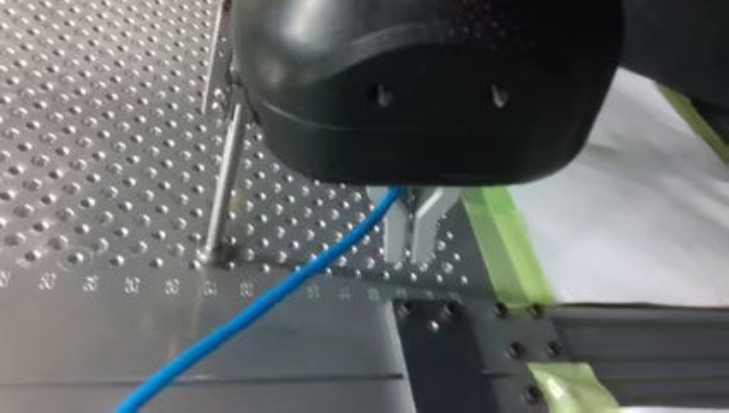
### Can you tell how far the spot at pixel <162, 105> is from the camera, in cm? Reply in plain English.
The distance between the lens and the spot at pixel <162, 105> is 37.8 cm.

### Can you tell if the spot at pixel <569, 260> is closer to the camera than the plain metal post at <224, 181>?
nope

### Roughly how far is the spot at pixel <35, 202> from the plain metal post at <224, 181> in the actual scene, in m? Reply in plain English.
In the real scene, the spot at pixel <35, 202> and the plain metal post at <224, 181> are separated by 0.119 m, point to point.

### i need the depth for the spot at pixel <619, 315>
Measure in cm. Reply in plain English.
The depth of the spot at pixel <619, 315> is 40.8 cm.

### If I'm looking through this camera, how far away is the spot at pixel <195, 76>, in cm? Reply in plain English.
The spot at pixel <195, 76> appears at a camera distance of 41.1 cm.

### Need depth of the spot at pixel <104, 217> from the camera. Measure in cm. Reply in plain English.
The spot at pixel <104, 217> has a depth from the camera of 30.5 cm.

